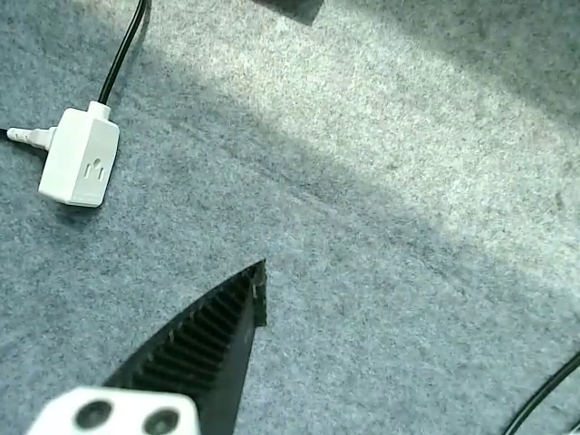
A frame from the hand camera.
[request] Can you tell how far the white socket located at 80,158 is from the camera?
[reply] ~20.9 centimetres
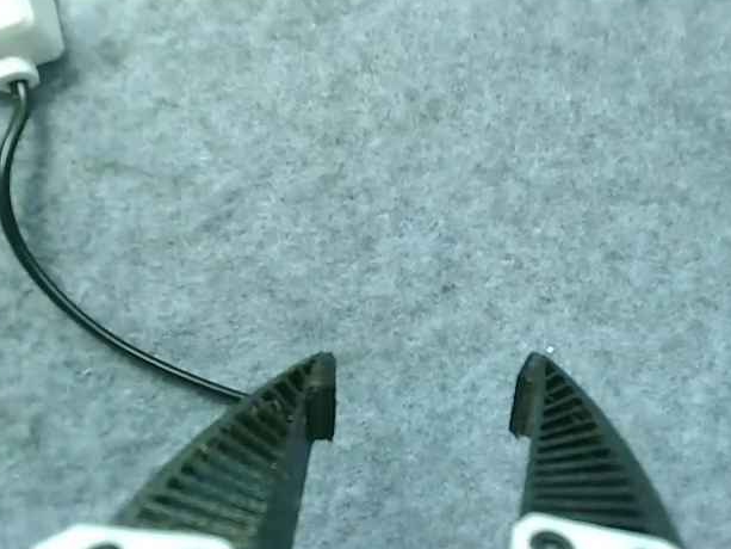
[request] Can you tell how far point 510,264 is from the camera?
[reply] ~15.6 centimetres
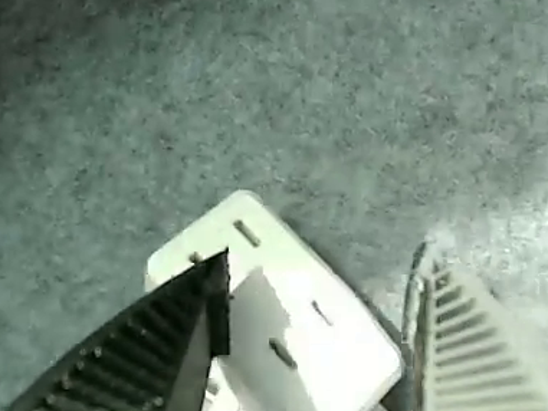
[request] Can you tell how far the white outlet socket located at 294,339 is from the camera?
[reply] ~12.6 centimetres
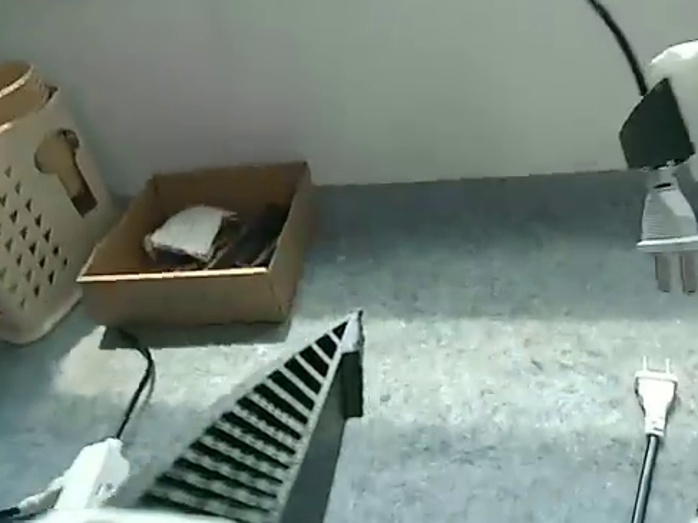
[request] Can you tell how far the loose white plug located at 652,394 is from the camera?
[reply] ~36.2 centimetres
